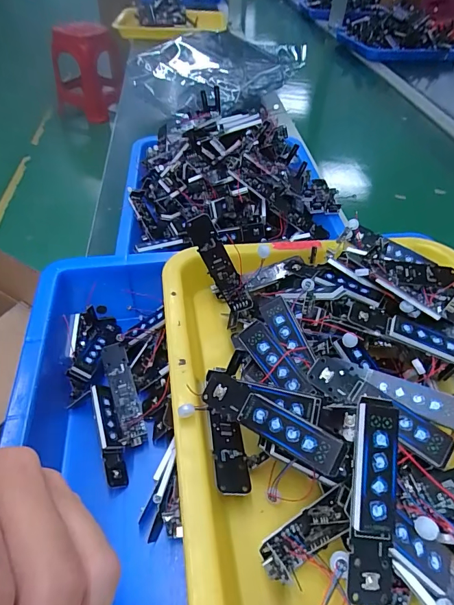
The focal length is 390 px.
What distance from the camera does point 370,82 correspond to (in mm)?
1282

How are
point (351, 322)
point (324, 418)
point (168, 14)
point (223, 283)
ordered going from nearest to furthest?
point (324, 418)
point (351, 322)
point (223, 283)
point (168, 14)

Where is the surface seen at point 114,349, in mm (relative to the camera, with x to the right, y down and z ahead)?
(-93, 39, 322)

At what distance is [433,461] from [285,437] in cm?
7.3

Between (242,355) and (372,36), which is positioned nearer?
(242,355)

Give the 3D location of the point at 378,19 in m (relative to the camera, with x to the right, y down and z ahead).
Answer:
(0.444, -0.831, 1.142)

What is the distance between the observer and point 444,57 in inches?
44.30

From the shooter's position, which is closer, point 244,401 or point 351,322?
point 244,401

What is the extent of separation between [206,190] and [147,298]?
15.0 centimetres

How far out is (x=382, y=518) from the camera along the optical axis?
0.513 feet

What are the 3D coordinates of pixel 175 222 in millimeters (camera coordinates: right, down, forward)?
(-58, -91, 444)

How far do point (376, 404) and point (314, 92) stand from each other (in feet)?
5.807

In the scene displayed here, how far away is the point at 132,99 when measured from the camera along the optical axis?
74.6 centimetres

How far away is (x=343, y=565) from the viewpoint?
0.510ft

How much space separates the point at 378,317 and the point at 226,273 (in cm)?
10.9

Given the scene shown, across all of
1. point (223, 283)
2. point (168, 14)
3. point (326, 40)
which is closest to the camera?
point (223, 283)

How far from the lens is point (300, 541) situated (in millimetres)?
185

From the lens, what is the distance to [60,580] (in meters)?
0.108

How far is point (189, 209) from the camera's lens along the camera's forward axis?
45.8 cm

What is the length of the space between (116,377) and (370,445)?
0.209 m

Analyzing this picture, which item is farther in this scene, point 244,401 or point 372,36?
point 372,36

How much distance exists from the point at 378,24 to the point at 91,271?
1231mm

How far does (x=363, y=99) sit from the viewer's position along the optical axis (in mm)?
1425
